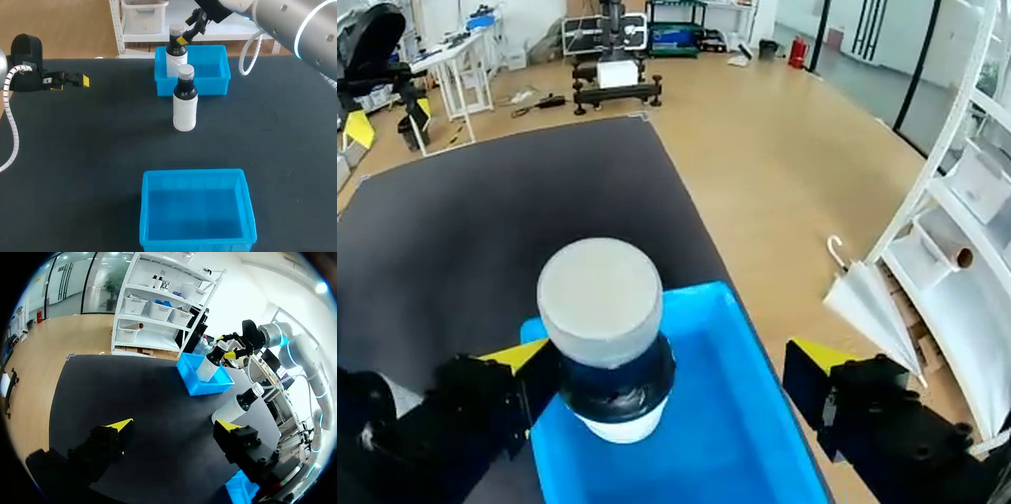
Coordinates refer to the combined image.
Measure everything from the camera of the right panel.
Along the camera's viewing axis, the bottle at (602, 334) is 82 mm out.
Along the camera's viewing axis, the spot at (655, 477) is 209 mm out.
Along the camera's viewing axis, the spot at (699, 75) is 2812 mm out.
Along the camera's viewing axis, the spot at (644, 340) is 92 mm out.
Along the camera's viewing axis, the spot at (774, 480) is 200 mm out.
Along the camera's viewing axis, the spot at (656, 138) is 527 mm out.
